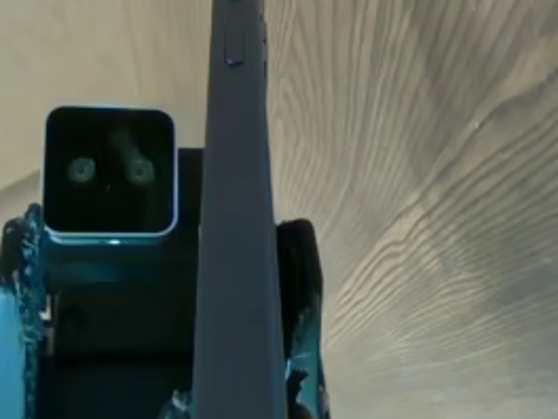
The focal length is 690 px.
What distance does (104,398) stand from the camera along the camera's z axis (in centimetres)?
18.4

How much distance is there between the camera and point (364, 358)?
27.49 inches

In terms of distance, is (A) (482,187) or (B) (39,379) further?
(A) (482,187)

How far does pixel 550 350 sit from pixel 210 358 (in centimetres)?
34.3

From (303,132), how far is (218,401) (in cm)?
43.2

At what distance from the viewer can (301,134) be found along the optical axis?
501mm

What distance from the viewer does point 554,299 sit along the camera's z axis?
13.44 inches

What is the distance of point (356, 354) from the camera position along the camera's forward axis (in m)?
0.72

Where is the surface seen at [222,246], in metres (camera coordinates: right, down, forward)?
(-0.007, 0.004, 0.084)

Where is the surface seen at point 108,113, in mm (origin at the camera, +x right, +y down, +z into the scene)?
(-54, -30, 215)

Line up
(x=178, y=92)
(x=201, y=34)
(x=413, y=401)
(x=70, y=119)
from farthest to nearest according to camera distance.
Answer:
(x=178, y=92) > (x=413, y=401) > (x=201, y=34) > (x=70, y=119)

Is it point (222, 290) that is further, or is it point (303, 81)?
point (303, 81)

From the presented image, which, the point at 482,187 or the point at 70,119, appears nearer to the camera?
the point at 70,119

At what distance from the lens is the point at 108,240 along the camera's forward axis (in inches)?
7.70

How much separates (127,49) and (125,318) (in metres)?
0.66

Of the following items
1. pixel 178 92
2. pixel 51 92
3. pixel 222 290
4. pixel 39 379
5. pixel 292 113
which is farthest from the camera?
pixel 51 92

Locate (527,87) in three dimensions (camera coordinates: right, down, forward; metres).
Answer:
(0.098, -0.048, 0.272)

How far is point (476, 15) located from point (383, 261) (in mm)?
258

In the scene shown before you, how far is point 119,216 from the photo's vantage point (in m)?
0.20

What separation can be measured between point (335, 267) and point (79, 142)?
42.6 cm

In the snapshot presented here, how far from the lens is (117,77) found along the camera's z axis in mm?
842

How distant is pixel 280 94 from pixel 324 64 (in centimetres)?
8.8

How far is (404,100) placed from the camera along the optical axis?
0.35 m
